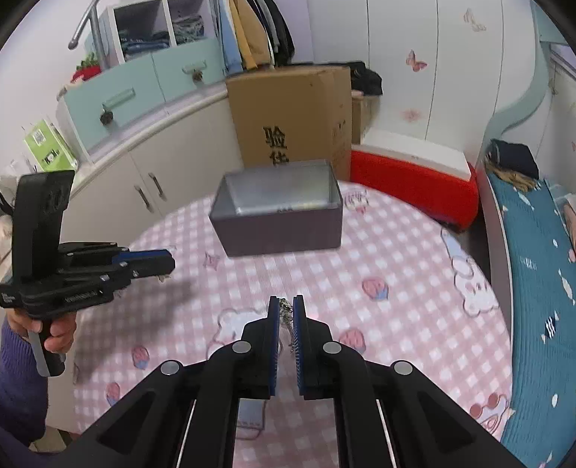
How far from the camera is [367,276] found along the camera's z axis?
24.4 centimetres

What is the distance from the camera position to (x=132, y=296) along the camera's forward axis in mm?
258

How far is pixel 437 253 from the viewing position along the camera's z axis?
0.249m

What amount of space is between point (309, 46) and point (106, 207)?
1358 mm

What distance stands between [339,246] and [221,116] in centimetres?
89.3

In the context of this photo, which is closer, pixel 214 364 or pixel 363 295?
pixel 214 364

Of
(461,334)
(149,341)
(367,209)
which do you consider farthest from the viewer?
(367,209)

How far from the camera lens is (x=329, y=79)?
684 millimetres

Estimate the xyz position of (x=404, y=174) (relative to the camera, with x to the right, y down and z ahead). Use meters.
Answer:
(0.607, -0.318, 1.076)

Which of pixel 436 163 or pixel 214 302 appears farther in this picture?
pixel 436 163

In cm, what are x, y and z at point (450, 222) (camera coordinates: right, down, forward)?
(93.6, -7.7, 109.3)

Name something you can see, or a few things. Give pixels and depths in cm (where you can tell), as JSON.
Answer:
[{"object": "silver chain", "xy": [286, 316]}, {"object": "checked tablecloth", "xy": [398, 312], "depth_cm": 20.8}]

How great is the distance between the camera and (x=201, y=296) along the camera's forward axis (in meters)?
0.251

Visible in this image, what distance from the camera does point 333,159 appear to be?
0.919 meters

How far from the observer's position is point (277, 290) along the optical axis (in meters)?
0.246

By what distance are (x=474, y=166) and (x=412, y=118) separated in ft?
1.666

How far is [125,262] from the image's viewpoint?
6.21 inches

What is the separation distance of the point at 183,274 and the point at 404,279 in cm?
27.1
